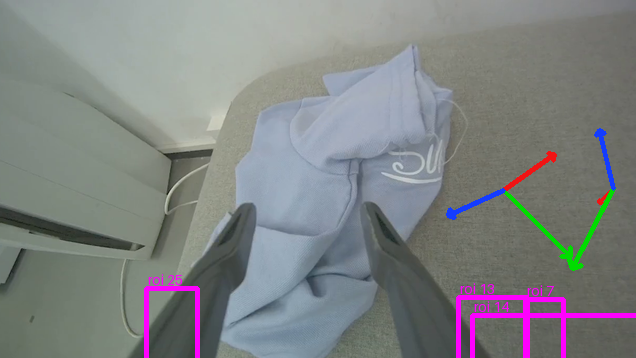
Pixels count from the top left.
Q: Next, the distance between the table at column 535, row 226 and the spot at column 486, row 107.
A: 4.5 in.
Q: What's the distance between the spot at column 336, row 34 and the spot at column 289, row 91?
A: 6.9 in.
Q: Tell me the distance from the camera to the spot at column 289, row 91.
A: 13.6 in.
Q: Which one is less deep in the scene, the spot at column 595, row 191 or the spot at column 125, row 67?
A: The spot at column 595, row 191.
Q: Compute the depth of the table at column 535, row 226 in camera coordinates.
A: 6.9 in.
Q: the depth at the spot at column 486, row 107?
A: 9.1 in.
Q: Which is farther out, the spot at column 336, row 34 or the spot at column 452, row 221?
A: The spot at column 336, row 34.
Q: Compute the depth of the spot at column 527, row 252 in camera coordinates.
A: 6.6 in.
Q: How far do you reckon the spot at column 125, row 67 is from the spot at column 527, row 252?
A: 31.0 in.
